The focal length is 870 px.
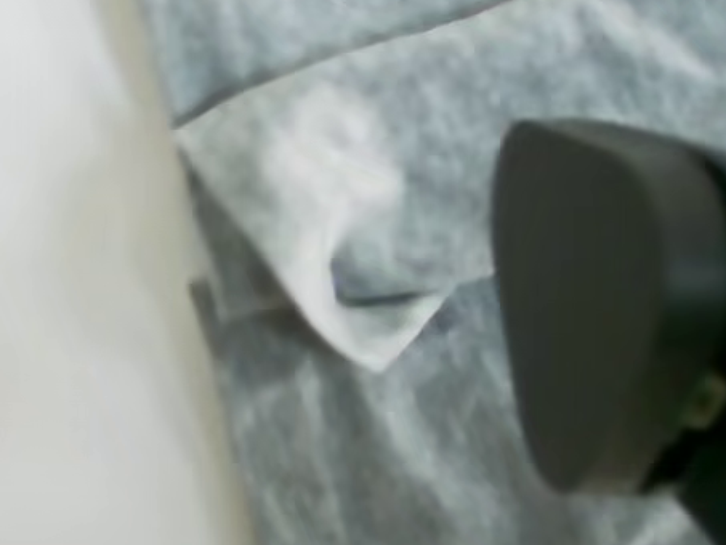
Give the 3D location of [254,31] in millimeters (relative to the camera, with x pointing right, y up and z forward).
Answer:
(-26, 57, 200)

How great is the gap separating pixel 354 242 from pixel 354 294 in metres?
0.012

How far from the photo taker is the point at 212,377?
0.202 m

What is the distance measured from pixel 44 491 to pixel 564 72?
155 millimetres

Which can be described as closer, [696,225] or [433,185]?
[696,225]

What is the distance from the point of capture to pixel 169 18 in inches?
7.81

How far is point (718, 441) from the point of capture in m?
0.082

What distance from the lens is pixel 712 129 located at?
21.1cm

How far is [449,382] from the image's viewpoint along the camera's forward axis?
206 millimetres

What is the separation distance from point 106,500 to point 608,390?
0.492 feet

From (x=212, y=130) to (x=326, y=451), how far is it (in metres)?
0.079

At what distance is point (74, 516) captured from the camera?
19.9 cm

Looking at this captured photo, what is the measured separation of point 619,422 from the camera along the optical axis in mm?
81

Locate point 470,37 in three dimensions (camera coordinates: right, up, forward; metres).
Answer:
(0.023, 0.054, 0.204)

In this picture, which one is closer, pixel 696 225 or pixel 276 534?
pixel 696 225

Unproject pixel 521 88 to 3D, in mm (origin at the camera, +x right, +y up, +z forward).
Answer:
(35, 42, 206)

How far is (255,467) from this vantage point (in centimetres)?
20.3

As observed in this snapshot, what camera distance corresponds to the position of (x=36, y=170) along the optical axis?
0.646ft

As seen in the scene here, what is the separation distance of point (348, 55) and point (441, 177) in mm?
35

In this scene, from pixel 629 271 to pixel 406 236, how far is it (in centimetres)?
12.7
